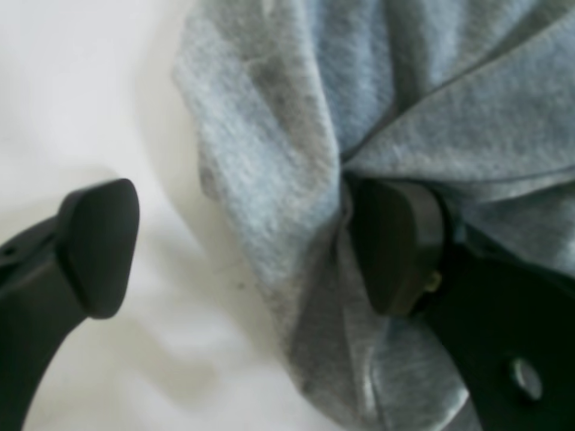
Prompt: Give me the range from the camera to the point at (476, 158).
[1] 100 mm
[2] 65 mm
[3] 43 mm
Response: 1

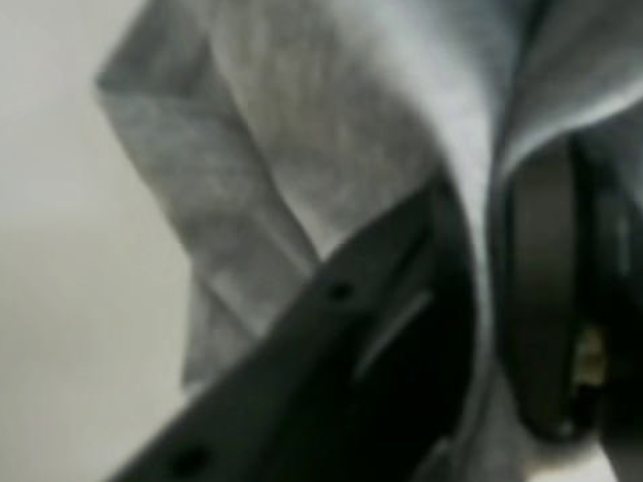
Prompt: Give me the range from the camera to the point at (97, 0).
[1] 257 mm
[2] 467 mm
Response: 1

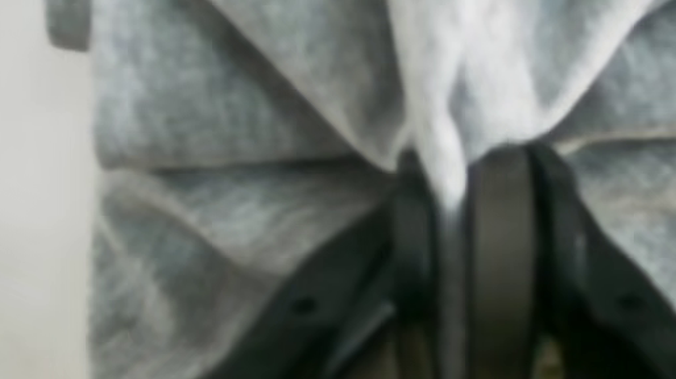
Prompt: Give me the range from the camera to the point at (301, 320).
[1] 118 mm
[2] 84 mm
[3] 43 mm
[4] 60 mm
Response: 2

